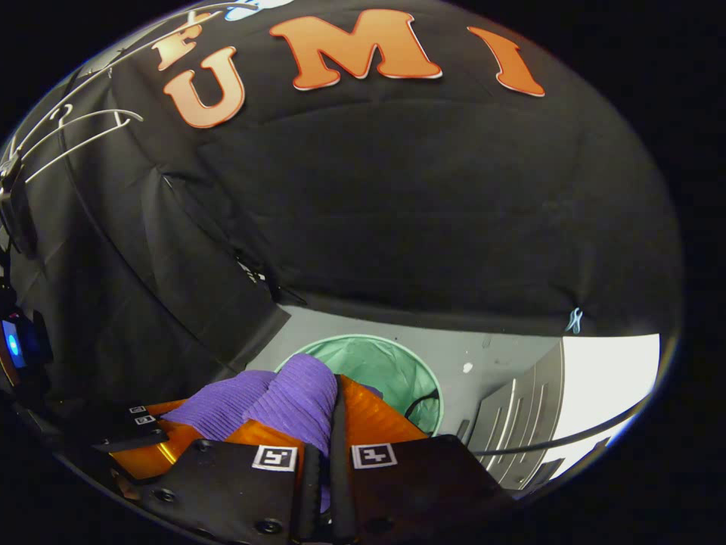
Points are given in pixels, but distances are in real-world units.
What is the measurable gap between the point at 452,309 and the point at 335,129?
0.820 metres

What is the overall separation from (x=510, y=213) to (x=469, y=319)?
487 mm

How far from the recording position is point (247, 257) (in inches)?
42.74

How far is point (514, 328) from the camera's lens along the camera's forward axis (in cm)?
77.2

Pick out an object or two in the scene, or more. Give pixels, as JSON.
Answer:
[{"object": "white hangers", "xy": [97, 136]}]

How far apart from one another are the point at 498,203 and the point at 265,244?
0.894 m

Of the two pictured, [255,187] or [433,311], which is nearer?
[255,187]

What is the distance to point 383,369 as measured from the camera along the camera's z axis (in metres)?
0.500

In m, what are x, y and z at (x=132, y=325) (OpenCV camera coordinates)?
(-0.952, 0.257, 0.648)

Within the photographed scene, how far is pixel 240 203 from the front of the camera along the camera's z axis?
82.1 centimetres

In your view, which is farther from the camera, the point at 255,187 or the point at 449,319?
the point at 449,319

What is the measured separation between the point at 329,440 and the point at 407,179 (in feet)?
2.120

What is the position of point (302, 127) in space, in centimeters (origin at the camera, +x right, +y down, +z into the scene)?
(-14.4, -44.9, 53.3)

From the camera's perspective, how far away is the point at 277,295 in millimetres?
1247

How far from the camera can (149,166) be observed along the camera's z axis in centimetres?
57.0

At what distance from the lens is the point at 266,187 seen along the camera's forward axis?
725mm

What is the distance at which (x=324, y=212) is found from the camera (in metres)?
0.750
